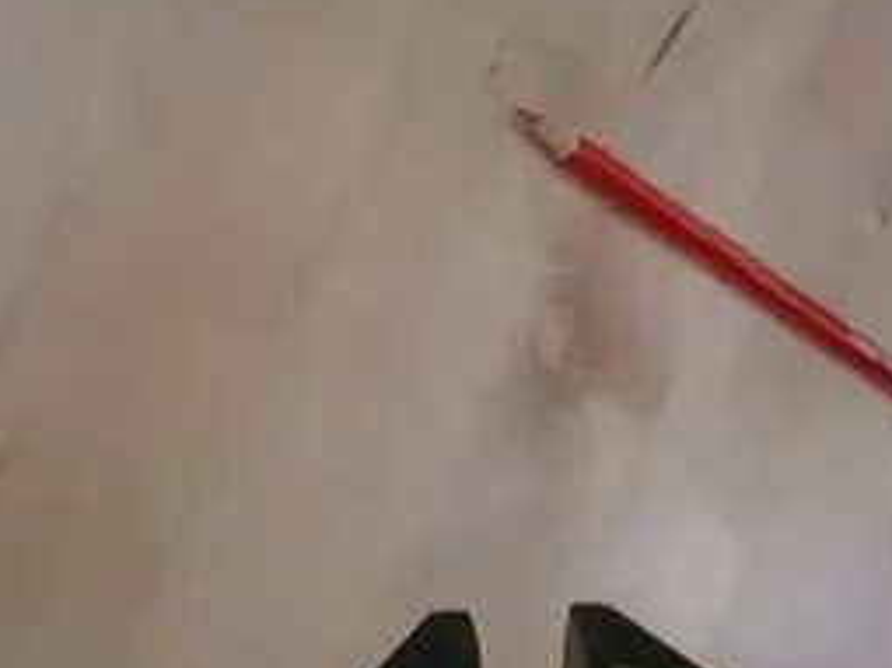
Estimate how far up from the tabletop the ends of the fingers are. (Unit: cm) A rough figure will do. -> 12 centimeters
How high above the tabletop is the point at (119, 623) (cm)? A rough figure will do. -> 0 centimeters
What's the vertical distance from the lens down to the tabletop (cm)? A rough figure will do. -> 21 centimeters
